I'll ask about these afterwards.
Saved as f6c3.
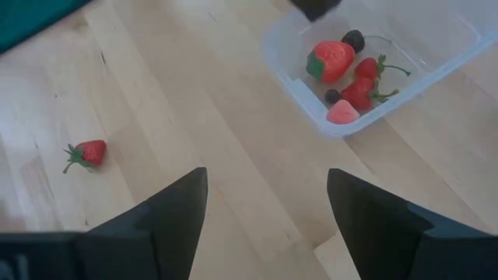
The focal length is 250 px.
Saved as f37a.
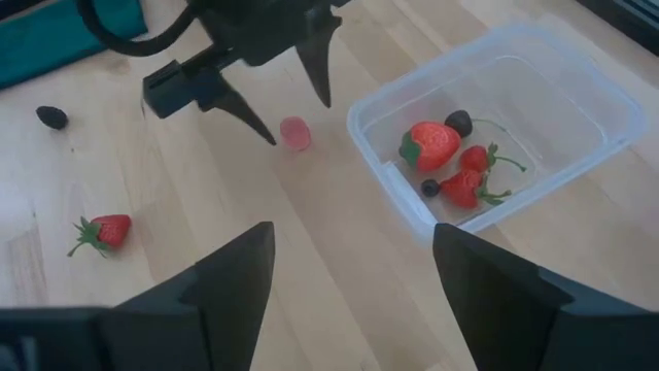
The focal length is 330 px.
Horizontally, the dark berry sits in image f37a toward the left.
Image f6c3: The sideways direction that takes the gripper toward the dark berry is right.
